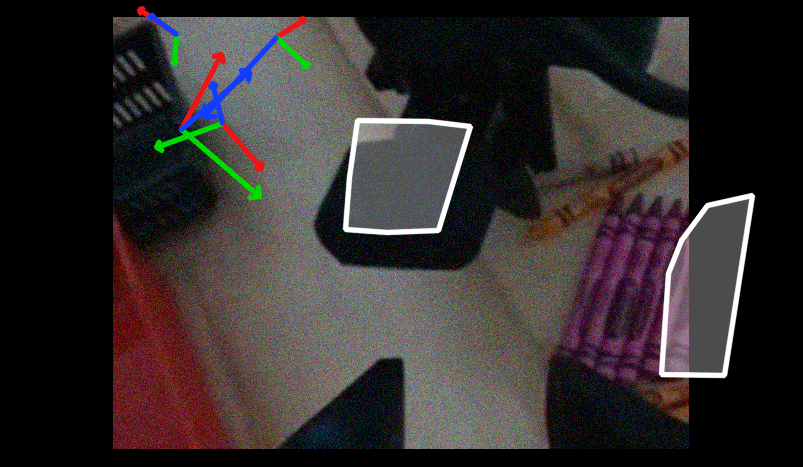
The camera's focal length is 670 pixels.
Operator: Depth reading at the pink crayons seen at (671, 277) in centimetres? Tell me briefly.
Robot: Looks like 28.9 cm.
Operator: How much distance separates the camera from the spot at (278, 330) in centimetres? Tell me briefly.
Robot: Looks like 33.5 cm.
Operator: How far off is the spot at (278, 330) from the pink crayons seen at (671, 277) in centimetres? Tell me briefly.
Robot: About 18.7 cm, straight-line.
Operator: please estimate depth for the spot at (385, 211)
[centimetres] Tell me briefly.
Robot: Estimated at 22.3 cm.
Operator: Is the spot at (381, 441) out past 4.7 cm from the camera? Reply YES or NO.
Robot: YES.
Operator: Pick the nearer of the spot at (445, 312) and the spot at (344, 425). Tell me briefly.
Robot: the spot at (344, 425)
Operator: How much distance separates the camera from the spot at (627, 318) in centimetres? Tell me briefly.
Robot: 28.5 cm from the camera.
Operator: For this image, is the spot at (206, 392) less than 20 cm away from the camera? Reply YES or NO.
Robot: NO.
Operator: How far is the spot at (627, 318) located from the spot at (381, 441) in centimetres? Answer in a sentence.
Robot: They're about 23.2 cm apart.
